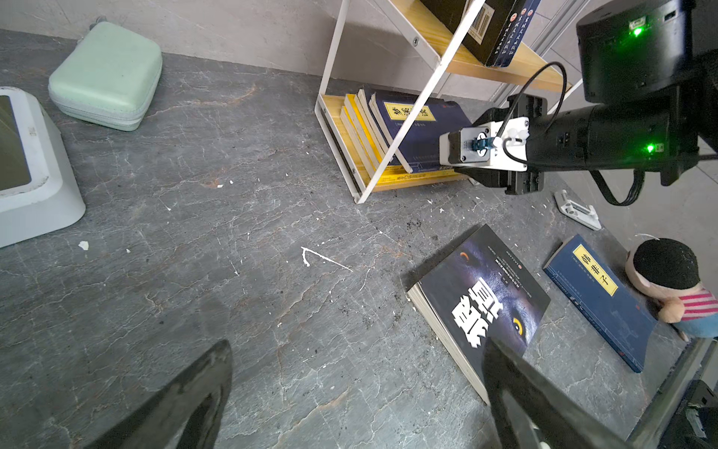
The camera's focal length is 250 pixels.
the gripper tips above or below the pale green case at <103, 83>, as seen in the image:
below
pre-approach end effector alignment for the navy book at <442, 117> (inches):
5.7 to the right / 1.3 up
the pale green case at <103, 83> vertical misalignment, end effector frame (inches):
3.3 up
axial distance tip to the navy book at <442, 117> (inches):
14.8
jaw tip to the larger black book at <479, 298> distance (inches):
11.8
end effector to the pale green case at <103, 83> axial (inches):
10.1
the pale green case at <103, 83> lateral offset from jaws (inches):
11.2 to the left
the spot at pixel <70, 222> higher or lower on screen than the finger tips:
higher
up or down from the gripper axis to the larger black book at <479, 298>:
down
